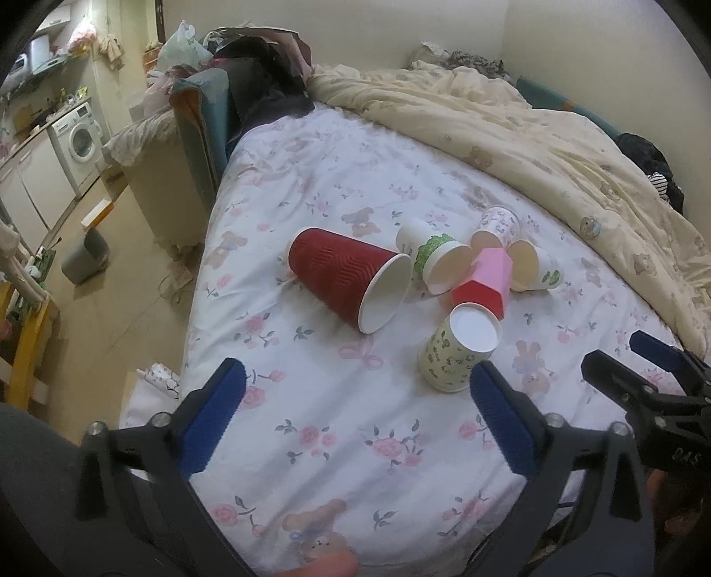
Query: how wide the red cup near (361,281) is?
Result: The red cup near (361,281) is approximately 3.0 in in width.
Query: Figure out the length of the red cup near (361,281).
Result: The actual length of the red cup near (361,281) is close to 5.3 in.
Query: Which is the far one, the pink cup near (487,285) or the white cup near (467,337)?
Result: Checking the pink cup near (487,285) against the white cup near (467,337), the farther from the camera turns out to be the pink cup.
